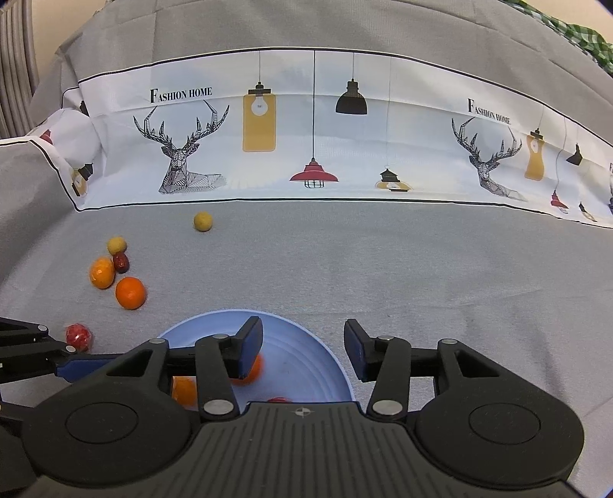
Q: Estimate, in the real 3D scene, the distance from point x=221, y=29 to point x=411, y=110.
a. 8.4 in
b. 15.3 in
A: b
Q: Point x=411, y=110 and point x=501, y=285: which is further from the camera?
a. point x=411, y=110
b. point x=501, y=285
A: a
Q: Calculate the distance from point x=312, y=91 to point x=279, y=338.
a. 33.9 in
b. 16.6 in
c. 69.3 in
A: b
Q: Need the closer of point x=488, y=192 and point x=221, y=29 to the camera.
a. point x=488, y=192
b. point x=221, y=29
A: b
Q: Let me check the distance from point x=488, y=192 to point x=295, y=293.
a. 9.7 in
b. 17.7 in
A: b
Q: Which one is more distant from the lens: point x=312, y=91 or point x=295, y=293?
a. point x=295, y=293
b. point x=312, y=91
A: b
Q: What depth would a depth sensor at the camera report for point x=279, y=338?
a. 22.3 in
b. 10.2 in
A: b
